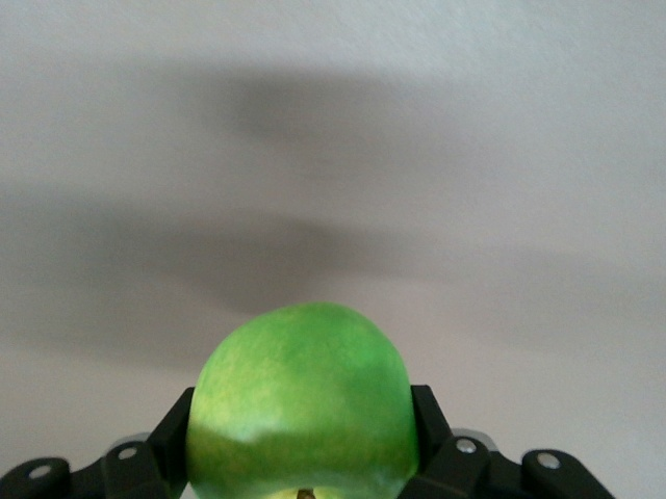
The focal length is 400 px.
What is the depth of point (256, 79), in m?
0.241
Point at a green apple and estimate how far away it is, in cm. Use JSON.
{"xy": [302, 413], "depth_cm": 11.1}
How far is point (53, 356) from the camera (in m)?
0.351
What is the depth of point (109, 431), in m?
0.390
